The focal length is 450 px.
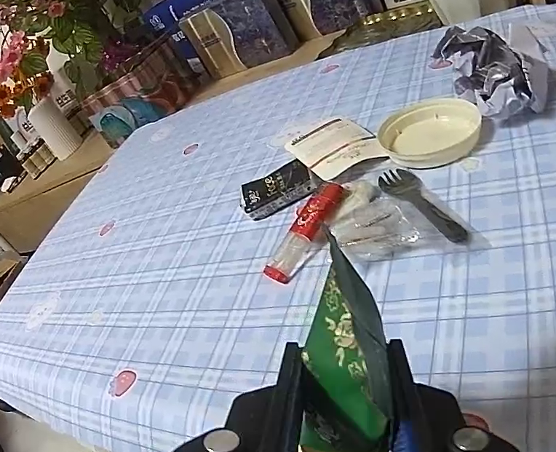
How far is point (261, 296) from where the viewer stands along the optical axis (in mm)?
322

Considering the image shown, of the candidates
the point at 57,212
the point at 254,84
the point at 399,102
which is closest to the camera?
the point at 399,102

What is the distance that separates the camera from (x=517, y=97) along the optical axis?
29.6 centimetres

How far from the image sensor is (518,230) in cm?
25.1

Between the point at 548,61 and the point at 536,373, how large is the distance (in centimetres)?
34.4

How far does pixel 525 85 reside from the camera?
0.297 m

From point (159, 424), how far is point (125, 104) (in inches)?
30.57

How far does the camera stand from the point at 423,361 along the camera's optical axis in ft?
0.726

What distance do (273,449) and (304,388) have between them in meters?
0.025

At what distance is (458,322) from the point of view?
22.7 cm

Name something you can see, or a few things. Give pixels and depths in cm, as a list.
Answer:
- green-and-gold packet (344,362): 9.1 cm

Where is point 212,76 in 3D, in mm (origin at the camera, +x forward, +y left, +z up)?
(988, 156, 343)

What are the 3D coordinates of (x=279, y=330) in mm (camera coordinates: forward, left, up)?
(289, 0, -68)

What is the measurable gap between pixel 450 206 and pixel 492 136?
0.289ft

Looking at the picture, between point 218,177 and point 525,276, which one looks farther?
point 218,177

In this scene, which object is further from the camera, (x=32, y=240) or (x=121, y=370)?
(x=32, y=240)

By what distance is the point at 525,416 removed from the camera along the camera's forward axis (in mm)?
170

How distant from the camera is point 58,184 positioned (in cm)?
118.8
